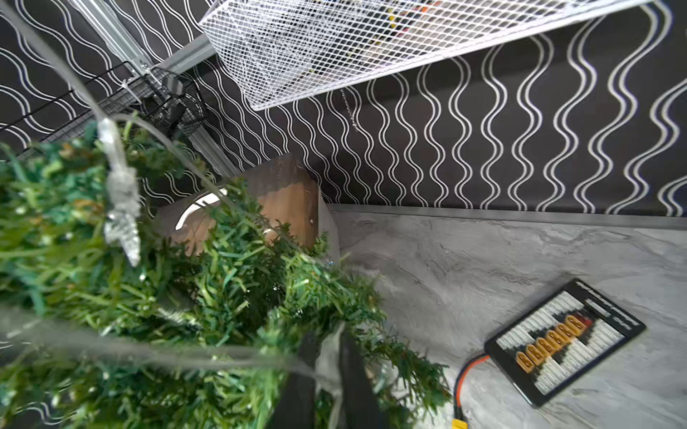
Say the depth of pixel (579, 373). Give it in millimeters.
Around 254 mm.
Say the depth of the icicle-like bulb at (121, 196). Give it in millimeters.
Around 88 mm.
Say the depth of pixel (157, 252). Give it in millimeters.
Around 117 mm.
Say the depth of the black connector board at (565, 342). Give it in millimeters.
Around 271 mm.
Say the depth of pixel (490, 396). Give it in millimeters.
Around 280 mm.
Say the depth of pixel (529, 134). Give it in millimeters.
Around 345 mm.
